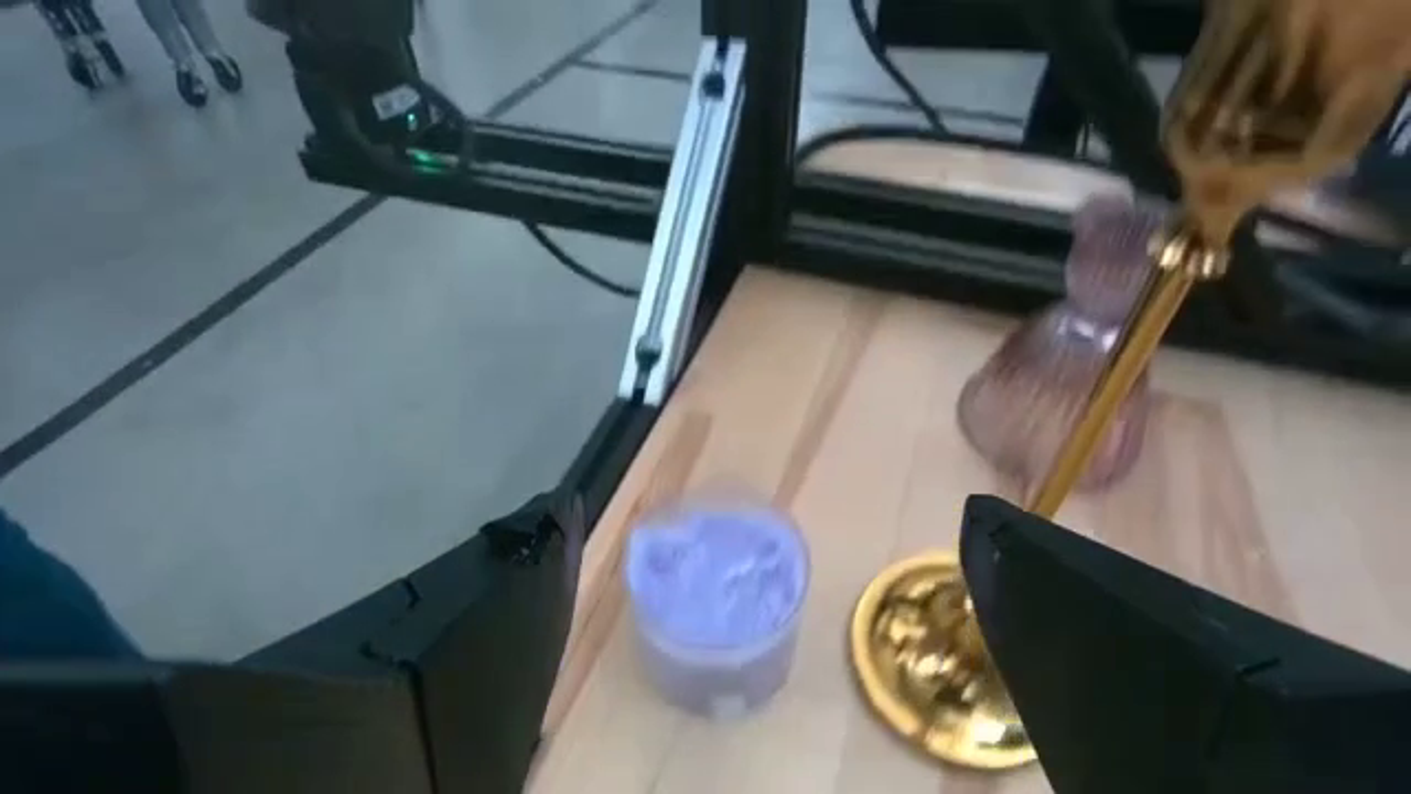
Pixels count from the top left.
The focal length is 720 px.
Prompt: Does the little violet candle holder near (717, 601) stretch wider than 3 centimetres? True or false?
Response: True.

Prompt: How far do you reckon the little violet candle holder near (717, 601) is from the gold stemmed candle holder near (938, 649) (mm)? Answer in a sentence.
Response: From the little violet candle holder near (717, 601) to the gold stemmed candle holder near (938, 649) it is 70 millimetres.

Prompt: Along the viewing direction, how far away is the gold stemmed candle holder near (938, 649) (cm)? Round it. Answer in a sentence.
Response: The gold stemmed candle holder near (938, 649) lies at roughly 21 centimetres from the camera.

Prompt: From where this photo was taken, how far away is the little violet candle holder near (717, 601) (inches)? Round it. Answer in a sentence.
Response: Looking through the camera, the little violet candle holder near (717, 601) is about 8 inches away.

